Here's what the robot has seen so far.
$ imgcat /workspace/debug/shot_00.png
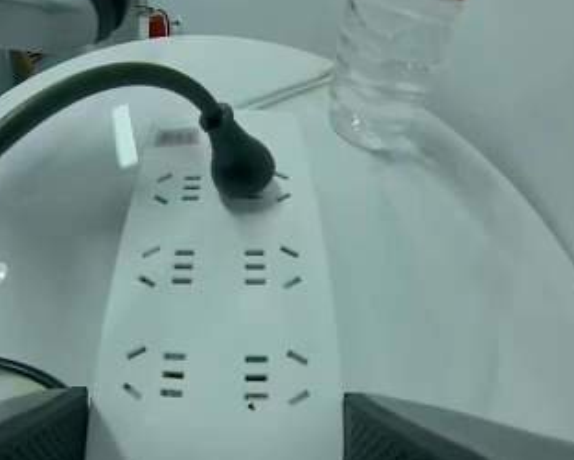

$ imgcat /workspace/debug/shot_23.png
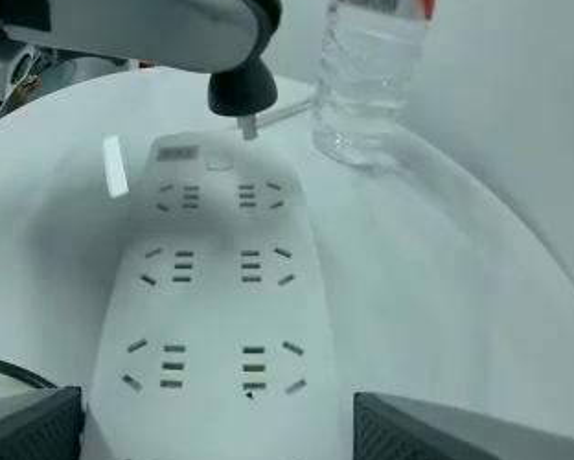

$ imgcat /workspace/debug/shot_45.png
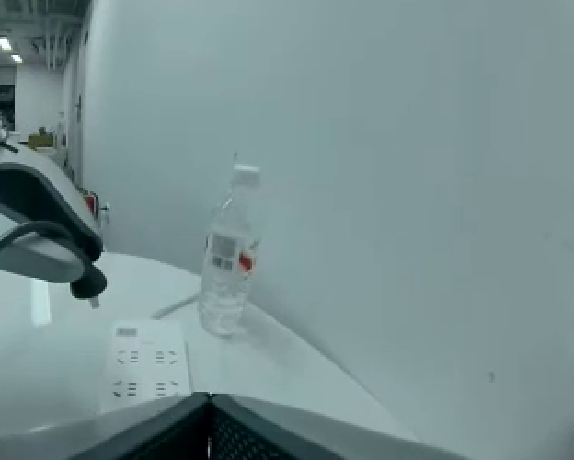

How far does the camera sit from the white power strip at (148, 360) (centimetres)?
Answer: roughly 25.5cm
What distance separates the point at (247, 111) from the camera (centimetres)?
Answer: roughly 49.9cm
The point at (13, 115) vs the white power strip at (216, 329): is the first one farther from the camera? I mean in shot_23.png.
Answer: yes
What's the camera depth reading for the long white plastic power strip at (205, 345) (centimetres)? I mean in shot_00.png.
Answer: roughly 9.0cm
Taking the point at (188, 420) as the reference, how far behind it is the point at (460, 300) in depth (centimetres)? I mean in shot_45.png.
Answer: roughly 20.0cm
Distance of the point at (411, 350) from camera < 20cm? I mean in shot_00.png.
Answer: yes
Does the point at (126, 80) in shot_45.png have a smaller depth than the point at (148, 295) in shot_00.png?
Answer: no
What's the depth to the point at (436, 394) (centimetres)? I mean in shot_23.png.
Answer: roughly 12.1cm
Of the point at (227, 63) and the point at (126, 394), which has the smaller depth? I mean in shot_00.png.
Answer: the point at (126, 394)
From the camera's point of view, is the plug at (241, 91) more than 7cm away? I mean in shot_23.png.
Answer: yes
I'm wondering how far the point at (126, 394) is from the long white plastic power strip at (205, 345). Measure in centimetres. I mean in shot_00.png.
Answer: roughly 3.4cm
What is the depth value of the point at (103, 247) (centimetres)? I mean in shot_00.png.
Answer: roughly 13.4cm
